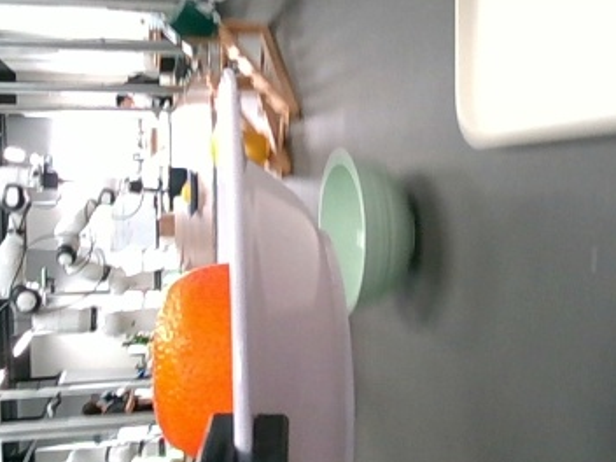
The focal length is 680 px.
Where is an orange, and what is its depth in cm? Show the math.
Position in the image: (191, 345)
Endpoints: (190, 272), (194, 456)
Size in pixels = sqrt((194 - 190)^2 + (456 - 272)^2) = 184 px
Physical size: about 5.9 cm
Distance = focal length * physical size / size in pixels = 680 * 5.9 / 184 = 21.8 cm
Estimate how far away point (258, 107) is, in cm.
105.8
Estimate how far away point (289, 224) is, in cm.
19.3
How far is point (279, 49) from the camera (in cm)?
107.8
